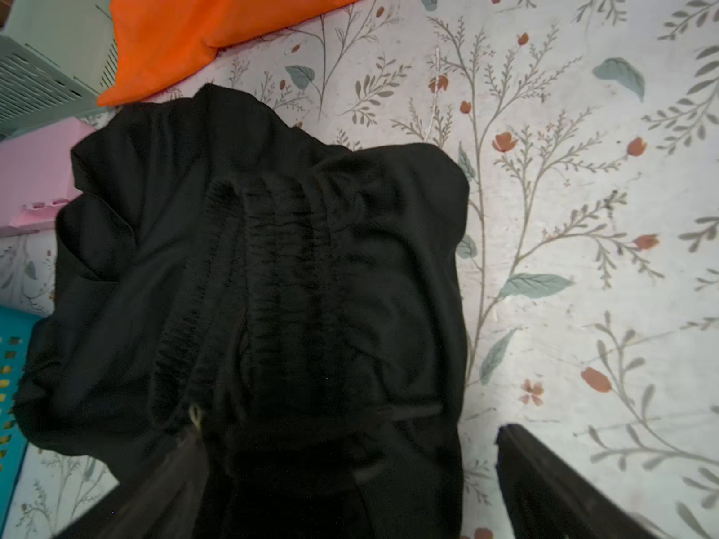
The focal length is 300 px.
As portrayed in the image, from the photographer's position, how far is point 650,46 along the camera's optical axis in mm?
155

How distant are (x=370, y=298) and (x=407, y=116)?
0.119 metres

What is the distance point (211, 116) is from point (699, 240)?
0.278 meters

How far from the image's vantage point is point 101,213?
0.221 meters

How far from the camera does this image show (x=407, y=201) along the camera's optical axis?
14.0 centimetres

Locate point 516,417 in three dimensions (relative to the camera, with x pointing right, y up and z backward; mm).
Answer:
(71, -63, -140)

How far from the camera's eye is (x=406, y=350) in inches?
5.33

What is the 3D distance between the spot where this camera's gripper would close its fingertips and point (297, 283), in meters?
0.066

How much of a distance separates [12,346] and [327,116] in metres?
0.306

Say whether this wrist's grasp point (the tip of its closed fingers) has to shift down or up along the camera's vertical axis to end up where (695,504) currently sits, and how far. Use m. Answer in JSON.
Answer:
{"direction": "down", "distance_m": 0.031}

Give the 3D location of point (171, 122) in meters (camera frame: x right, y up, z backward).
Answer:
(-0.137, 0.100, -0.213)

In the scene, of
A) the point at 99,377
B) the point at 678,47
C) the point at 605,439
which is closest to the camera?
the point at 605,439

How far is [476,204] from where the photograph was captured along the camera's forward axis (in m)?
0.167

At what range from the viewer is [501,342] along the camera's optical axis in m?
0.149

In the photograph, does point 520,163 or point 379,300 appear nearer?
point 379,300

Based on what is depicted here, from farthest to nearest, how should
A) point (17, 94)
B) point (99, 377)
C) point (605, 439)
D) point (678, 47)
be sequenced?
point (17, 94), point (99, 377), point (678, 47), point (605, 439)

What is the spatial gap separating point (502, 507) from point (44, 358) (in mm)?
301

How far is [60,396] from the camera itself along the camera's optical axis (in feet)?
0.632

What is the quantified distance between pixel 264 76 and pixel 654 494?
32.8cm

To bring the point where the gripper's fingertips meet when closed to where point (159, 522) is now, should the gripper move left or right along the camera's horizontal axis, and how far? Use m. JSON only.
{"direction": "left", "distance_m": 0.047}

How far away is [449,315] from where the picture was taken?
5.18 inches

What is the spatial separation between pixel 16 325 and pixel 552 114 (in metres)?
0.409

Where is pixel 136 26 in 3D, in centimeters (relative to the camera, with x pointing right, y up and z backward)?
(-23.2, 23.6, -30.3)

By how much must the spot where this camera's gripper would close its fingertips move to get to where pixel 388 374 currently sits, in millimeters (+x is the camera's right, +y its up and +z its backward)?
(16, 7, -37)

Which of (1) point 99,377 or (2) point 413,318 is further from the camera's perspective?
(1) point 99,377

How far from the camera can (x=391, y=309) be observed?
0.453 feet

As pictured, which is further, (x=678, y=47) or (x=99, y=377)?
(x=99, y=377)
